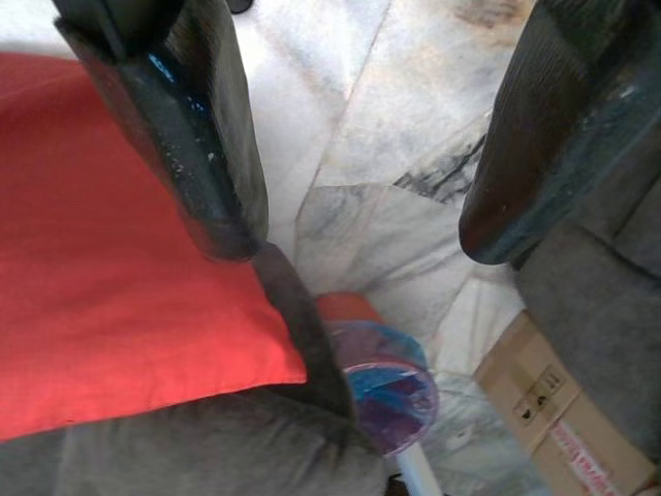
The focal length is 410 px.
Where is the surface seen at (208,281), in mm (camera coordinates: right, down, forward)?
(-89, 21, 289)

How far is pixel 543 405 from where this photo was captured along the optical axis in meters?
0.916

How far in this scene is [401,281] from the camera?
92.0 centimetres

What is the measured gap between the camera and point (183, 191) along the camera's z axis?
0.065 meters

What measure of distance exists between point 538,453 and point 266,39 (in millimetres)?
1004

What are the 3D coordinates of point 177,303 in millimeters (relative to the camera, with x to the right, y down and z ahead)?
(-105, 34, 274)

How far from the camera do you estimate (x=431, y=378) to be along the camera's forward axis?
2.346 feet

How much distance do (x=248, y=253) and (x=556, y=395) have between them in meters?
1.008

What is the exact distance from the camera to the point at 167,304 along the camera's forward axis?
0.271m

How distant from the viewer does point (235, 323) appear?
0.284m

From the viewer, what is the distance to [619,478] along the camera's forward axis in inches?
30.22

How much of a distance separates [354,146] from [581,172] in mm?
709

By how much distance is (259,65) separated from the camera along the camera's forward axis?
650mm

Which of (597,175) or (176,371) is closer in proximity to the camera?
(597,175)

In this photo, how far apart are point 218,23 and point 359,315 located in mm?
773

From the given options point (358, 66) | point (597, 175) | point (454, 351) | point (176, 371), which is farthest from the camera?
point (454, 351)

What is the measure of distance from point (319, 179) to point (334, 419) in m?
0.498

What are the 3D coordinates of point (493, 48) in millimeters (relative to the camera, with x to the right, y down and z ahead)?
(281, -360, 709)

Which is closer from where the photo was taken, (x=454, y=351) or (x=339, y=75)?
(x=339, y=75)

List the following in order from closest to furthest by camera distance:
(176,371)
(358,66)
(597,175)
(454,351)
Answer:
1. (597,175)
2. (176,371)
3. (358,66)
4. (454,351)

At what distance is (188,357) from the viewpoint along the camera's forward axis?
26.9 cm

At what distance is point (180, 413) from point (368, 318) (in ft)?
1.790
